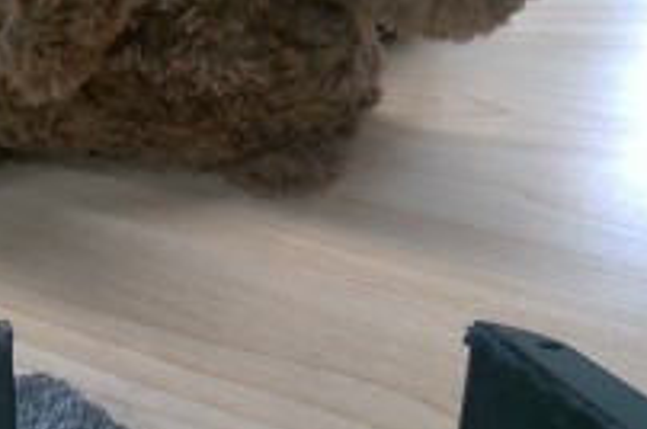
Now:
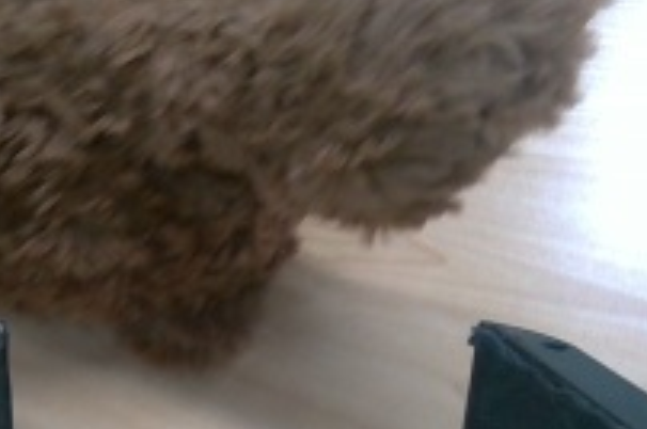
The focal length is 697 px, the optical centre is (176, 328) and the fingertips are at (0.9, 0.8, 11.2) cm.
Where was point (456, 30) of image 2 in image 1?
out of view
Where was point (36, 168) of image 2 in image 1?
out of view
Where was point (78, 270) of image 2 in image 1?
[215, 86]
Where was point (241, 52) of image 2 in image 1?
out of view
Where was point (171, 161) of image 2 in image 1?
out of view
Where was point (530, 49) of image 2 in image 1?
out of view
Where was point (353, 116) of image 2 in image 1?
out of view
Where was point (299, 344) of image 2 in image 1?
[385, 174]
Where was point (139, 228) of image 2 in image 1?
[264, 51]
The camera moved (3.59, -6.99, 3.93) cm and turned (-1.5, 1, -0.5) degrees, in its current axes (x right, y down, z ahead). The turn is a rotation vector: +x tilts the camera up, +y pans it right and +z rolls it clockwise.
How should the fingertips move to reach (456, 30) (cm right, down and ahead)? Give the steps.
Match in image 1: out of view, so can't triangulate
Depth by eye ≈ 14.0 cm
Right of the camera = (x − centre x) × depth ÷ focal length = (456 − 176) × 14.0 ÷ 697 = 5.6 cm
Down from the camera = (y − centre y) × depth ÷ focal length = (30 − 328) × 14.0 ÷ 697 = -6.0 cm
From the fingertips = (right, down, depth) − fingertips = (5.6, -6.0, 14.0) − (0.9, 0.8, 11.2) = (4.7, -6.8, 2.8) cm
Is that point where the fingertips would close? no
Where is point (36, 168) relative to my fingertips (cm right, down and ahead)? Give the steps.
Match in image 1: out of view, so can't triangulate
Depth by eye ≈ 17.3 cm
Right of the camera = (x − centre x) × depth ÷ focal length = (36 − 176) × 17.3 ÷ 697 = -3.5 cm
Down from the camera = (y − centre y) × depth ÷ focal length = (168 − 328) × 17.3 ÷ 697 = -4.0 cm
From the fingertips = (right, down, depth) − fingertips = (-3.5, -4.0, 17.3) − (0.9, 0.8, 11.2) = (-4.4, -4.8, 6.1) cm
Is that point where the fingertips would close? no
